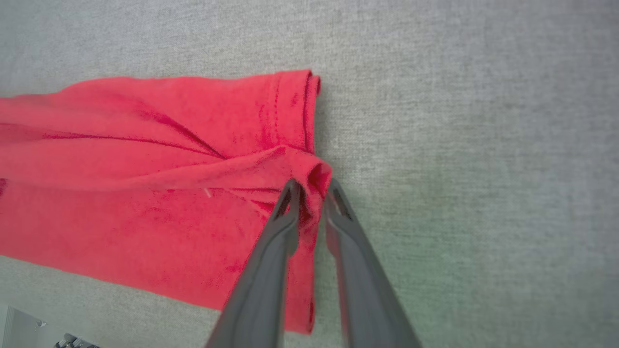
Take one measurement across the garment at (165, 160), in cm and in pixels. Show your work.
Physical span ≈ 12.6 cm
Endpoints: (165, 79), (165, 295)
Span in the image = 295 - 79 = 216 px
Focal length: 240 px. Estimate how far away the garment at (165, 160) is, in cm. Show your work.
Distance from the camera = focal length * physical span / span in the image = 240 * 12.6 / 216 = 14.0 cm
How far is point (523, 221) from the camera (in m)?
0.094
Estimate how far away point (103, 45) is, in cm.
16.9
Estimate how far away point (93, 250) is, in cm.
15.6
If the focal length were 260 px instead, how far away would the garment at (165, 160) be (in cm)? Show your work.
Distance from the camera = focal length * physical span / span in the image = 260 * 12.6 / 216 = 15.2 cm
